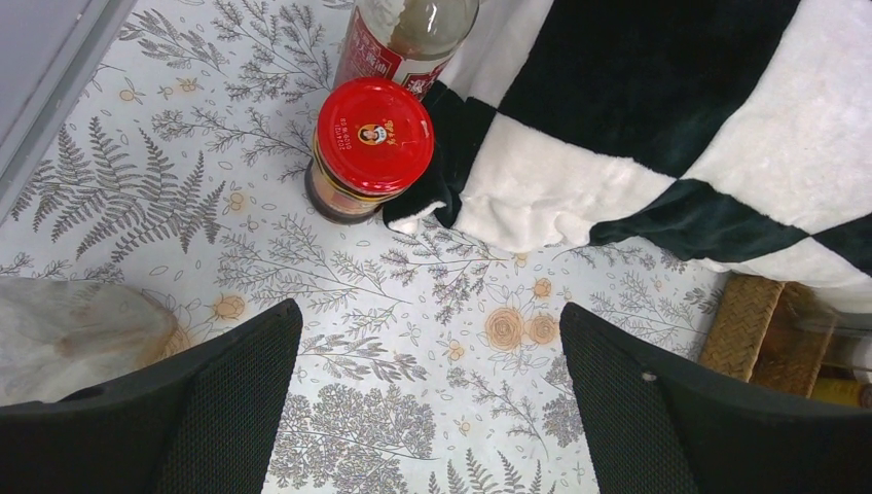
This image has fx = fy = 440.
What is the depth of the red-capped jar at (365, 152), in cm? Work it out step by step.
Actual size ~ 6.2 cm
Opposite edges: (323, 107), (401, 192)
Size in the image = sqrt((401 - 323)**2 + (192 - 107)**2) = 115 px
Depth = focal length * actual size / size in the image = 440 * 6.2 / 115 = 23.7 cm
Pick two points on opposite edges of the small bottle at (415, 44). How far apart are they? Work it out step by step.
Actual size ~ 6.5 cm
Opposite edges: (346, 35), (456, 50)
Size in the image = sqrt((456 - 346)**2 + (50 - 35)**2) = 111 px
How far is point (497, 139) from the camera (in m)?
0.32
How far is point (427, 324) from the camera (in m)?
0.38
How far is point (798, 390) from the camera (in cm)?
45.1
